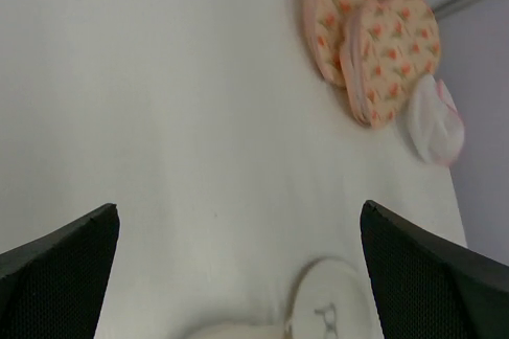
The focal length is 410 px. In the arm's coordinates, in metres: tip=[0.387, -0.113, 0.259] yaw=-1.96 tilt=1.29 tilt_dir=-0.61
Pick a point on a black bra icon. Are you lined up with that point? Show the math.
Black bra icon: pixel (329, 325)
Going straight down, the gripper lands at: (61, 263)
Error right in the image ≈ 0.327 m
Error up in the image ≈ -0.057 m
Image right, in the arm's axes = (cos(yaw), sin(yaw)) = (cos(-1.96), sin(-1.96)) = (-0.379, -0.925)
Image up, in the arm's axes = (-sin(yaw), cos(yaw)) = (0.925, -0.379)
Move = error right × image right + error up × image up = 0.327 × (-0.379, -0.925) + (-0.057) × (0.925, -0.379) = (-0.177, -0.281) m
Goal = tip + move = (0.387, -0.113) + (-0.177, -0.281) = (0.210, -0.394) m
Distance to move = √((-0.177)² + (-0.281)²) = 0.332 m
Lined up (within 0.02 m)? 0.332 ≥ 0.02, so no
